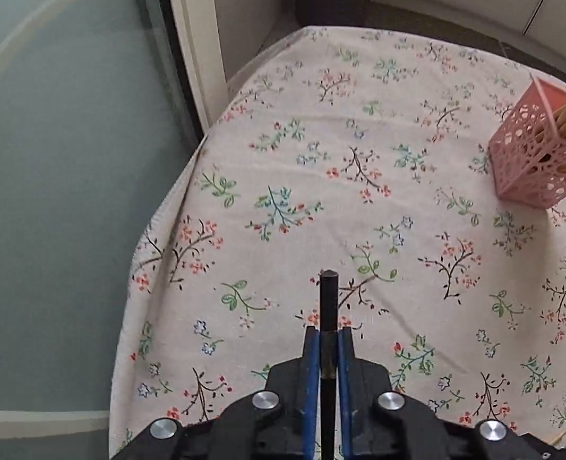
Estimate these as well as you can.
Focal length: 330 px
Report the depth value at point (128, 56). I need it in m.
Point (128, 56) sits about 0.231 metres away.

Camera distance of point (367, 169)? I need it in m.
Close to 0.277 metres.

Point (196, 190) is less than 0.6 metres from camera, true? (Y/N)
Y

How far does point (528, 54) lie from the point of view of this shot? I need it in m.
Point (528, 54) sits about 0.840 metres away.

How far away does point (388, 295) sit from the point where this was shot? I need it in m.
Looks like 0.227 metres.

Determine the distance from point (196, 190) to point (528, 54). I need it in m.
Straight line: 1.296 metres.

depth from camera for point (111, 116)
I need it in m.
Roughly 0.240 metres from the viewpoint.

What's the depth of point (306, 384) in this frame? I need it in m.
I'd say 0.080 metres.

